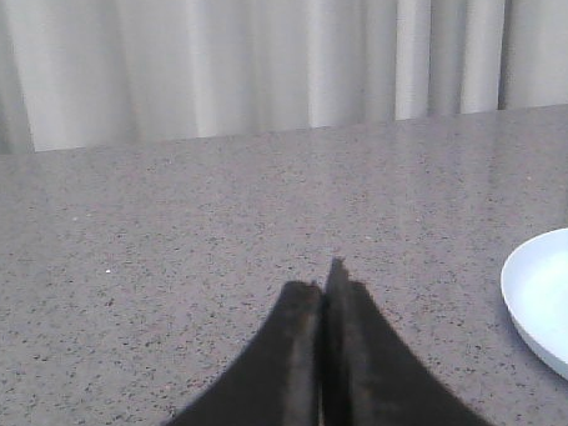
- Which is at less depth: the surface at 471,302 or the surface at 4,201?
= surface at 471,302
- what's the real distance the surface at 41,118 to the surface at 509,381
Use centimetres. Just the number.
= 57.4
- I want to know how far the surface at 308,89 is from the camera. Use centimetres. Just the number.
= 72.7
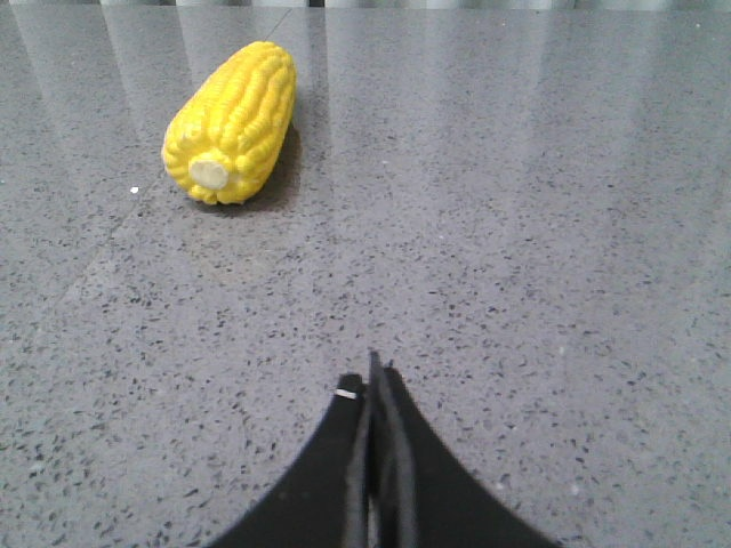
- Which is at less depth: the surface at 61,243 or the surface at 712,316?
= surface at 712,316
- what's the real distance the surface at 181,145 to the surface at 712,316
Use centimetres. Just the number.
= 22.4
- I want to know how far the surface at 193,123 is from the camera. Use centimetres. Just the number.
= 25.0
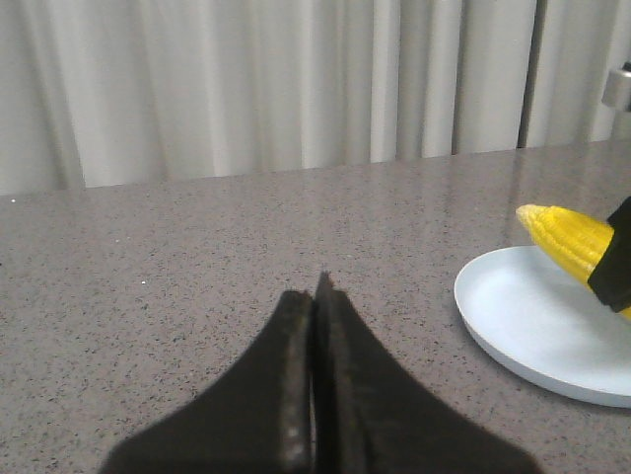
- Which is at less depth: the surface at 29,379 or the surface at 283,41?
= surface at 29,379
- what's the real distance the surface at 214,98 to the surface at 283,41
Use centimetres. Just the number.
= 12.4
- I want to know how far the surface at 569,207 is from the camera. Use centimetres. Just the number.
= 57.5
